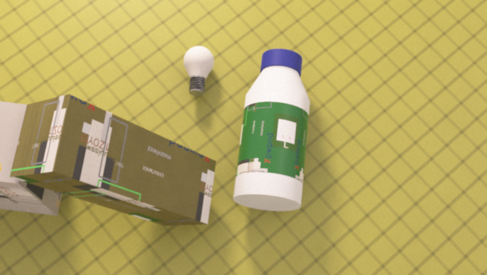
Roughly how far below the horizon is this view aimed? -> approximately 71 degrees
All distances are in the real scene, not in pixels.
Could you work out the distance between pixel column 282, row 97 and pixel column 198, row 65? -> approximately 7.3 cm
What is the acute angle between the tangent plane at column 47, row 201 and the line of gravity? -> approximately 0 degrees
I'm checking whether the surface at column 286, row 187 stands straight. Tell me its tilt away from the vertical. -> approximately 61 degrees
